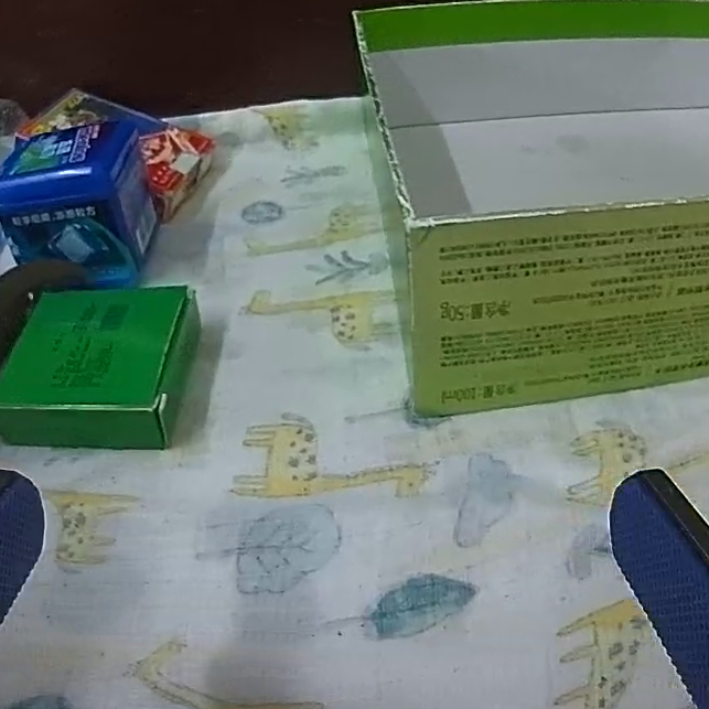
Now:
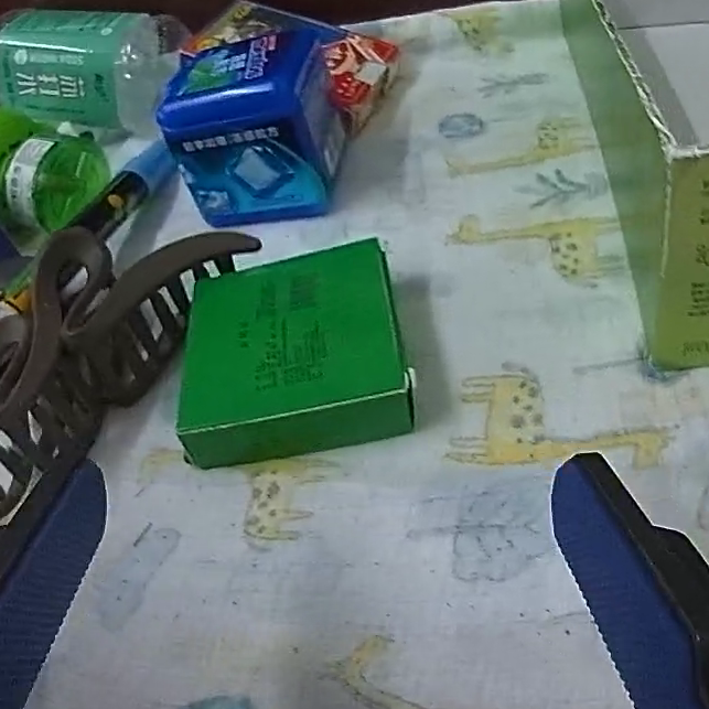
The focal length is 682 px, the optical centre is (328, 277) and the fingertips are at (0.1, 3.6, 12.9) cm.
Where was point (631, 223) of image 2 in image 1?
[403, 294]
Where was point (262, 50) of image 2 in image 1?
[87, 137]
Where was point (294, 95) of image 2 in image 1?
[111, 179]
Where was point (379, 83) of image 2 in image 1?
[192, 172]
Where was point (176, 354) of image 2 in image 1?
out of view
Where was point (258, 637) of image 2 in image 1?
[70, 645]
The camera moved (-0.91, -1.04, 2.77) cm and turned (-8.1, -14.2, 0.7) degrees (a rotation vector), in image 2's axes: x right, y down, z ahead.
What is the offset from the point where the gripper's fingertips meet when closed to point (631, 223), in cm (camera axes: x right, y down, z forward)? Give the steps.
Match in image 1: (403, 294)
Lens distortion: too large to triangulate
Depth ≈ 17.5 cm
Right of the camera ≈ 8.4 cm
Down from the camera ≈ -1.5 cm
Offset = (right, down, depth) - fingertips = (8.4, -1.5, 17.5) - (0.1, 3.6, 12.9) = (8.3, -5.1, 4.6) cm
Between the fingers? no
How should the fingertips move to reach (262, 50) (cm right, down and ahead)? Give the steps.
Match in image 1: (87, 137)
Lens distortion: too large to triangulate
Depth ≈ 23.3 cm
Right of the camera ≈ -2.3 cm
Down from the camera ≈ -8.1 cm
Offset = (right, down, depth) - fingertips = (-2.3, -8.1, 23.3) - (0.1, 3.6, 12.9) = (-2.4, -11.7, 10.4) cm
Between the fingers? no
